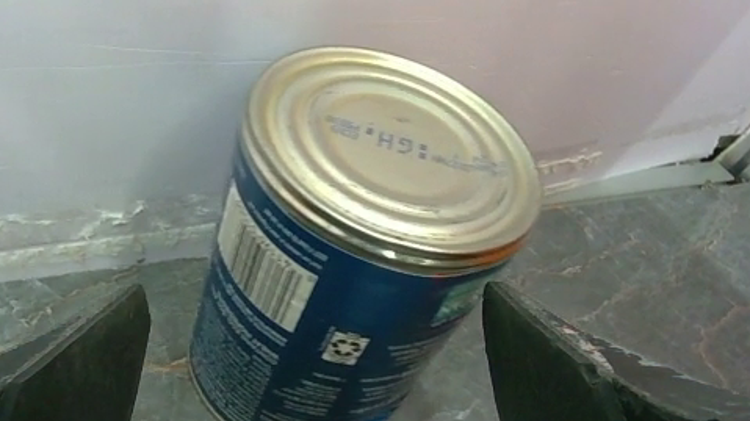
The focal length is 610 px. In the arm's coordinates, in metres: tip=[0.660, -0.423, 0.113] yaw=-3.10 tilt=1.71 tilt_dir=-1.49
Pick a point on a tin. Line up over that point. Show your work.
Tin: pixel (384, 191)
Spot straight below the gripper: (313, 296)
Gap right in the picture ≈ 0.012 m
Gap up in the picture ≈ 0.016 m
Picture right, in the arm's axes = (cos(yaw), sin(yaw)) = (cos(-3.10), sin(-3.10)) = (-0.999, -0.042)
Picture up, in the arm's axes = (-sin(yaw), cos(yaw)) = (0.042, -0.999)
Move = gap right × picture right + gap up × picture up = 0.012 × (-0.999, -0.042) + 0.016 × (0.042, -0.999) = (-0.011, -0.016) m
Goal = tip + move = (0.660, -0.423) + (-0.011, -0.016) = (0.649, -0.439) m
Distance to move = √((-0.011)² + (-0.016)²) = 0.019 m
Already lined up (within 0.02 m)? 0.019 < 0.02, so yes
